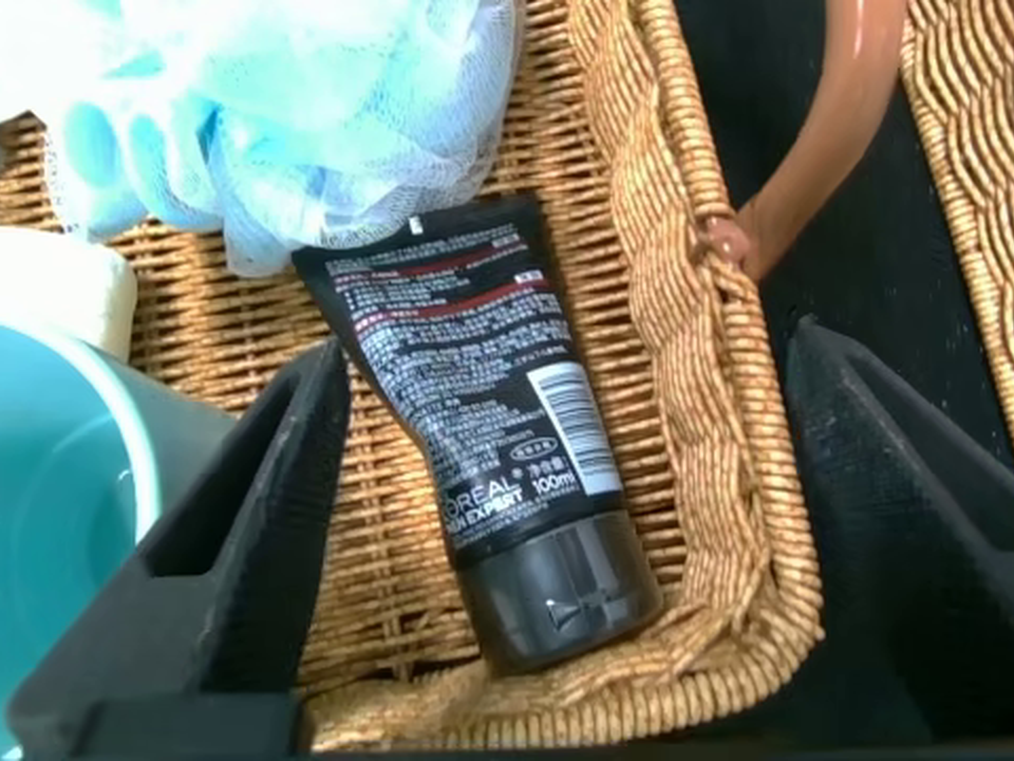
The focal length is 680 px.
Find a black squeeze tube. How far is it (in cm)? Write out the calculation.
Position in the image: (482, 402)
Opposite edges: (412, 221), (557, 663)
Size in the image = sqrt((557 - 412)**2 + (663 - 221)**2) = 465 px
Actual size ~ 12.5 cm
Distance from the camera = focal length * actual size / size in the image = 680 * 12.5 / 465 = 18.3 cm
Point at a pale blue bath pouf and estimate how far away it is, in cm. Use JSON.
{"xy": [292, 106], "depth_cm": 15.1}
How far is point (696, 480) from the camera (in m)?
0.186
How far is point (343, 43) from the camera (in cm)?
14.7
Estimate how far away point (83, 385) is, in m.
0.146
